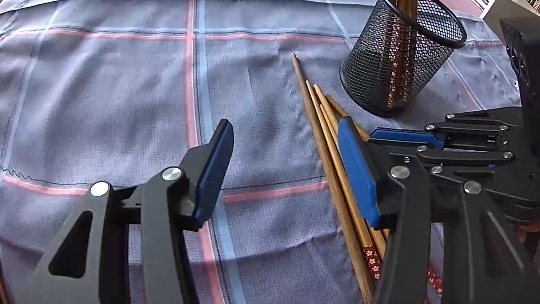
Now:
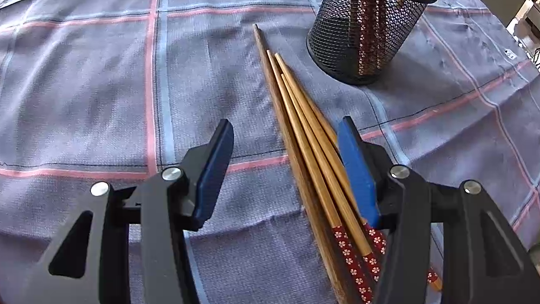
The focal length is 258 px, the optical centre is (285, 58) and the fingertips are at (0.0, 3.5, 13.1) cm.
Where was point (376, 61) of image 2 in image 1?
[403, 95]
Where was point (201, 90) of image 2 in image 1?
[244, 117]
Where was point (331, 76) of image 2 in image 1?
[362, 107]
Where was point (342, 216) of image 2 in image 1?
[372, 236]
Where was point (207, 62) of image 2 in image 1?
[248, 90]
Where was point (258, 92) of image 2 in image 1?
[298, 122]
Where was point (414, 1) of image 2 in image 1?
[446, 49]
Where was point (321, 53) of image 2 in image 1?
[354, 85]
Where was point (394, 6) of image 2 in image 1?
[424, 46]
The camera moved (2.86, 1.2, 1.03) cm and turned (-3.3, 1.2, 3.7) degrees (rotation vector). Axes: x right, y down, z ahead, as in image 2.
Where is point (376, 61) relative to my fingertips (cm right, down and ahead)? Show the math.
Same point in image 1: (403, 95)
Lens distortion: too large to triangulate
Depth by eye: about 20.1 cm
Right of the camera: about 7.4 cm
Down from the camera: about 0.3 cm
From the fingertips = (right, down, depth) - fingertips = (7.4, 0.3, 20.1) - (0.0, 3.5, 13.1) = (7.4, -3.2, 7.0) cm
Would the fingertips close on that exact spot? no
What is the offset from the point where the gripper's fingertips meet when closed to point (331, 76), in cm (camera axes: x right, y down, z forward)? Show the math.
Same point in image 1: (362, 107)
Lens distortion: too large to triangulate
Depth by eye: about 21.7 cm
Right of the camera = (x - centre x) * depth / focal length = (331 - 285) * 21.7 / 258 = 3.9 cm
Down from the camera = (y - centre y) * depth / focal length = (76 - 58) * 21.7 / 258 = 1.5 cm
From the fingertips = (right, down, depth) - fingertips = (3.9, 1.5, 21.7) - (0.0, 3.5, 13.1) = (3.9, -2.0, 8.6) cm
Would the fingertips close on that exact spot? no
